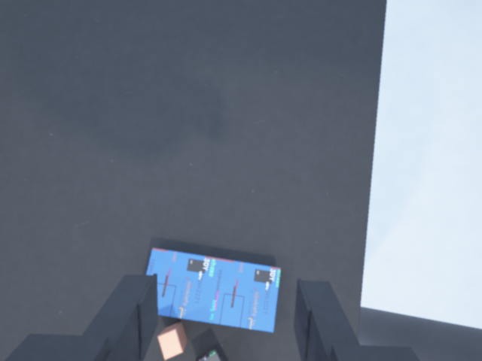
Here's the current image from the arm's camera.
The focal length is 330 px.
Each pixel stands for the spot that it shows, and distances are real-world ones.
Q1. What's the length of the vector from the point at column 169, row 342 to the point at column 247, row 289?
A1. About 85 millimetres

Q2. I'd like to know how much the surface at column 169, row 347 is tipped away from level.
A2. About 0 deg

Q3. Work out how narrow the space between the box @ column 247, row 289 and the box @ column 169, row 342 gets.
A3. About 5 millimetres

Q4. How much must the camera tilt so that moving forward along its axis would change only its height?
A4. About 17 deg

